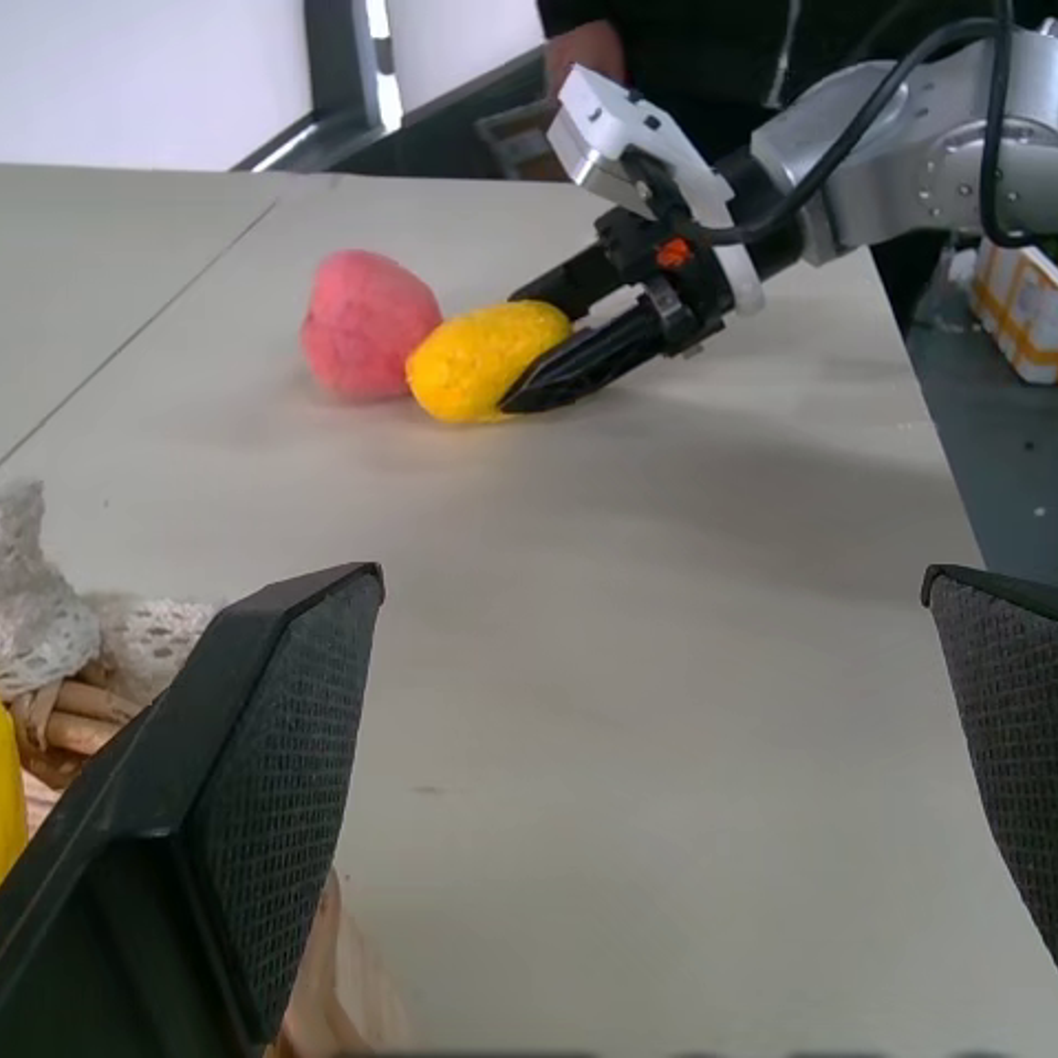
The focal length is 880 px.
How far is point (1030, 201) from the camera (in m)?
0.308
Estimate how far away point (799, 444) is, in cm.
36.7
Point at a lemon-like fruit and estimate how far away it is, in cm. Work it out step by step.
Position in the image: (470, 362)
Edges: (434, 415), (523, 302)
Size in the image = sqrt((523 - 434)**2 + (415 - 302)**2) = 144 px
Physical size ~ 6.0 cm
Distance from the camera = focal length * physical size / size in the image = 880 * 6.0 / 144 = 36.7 cm
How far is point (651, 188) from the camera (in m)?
0.313
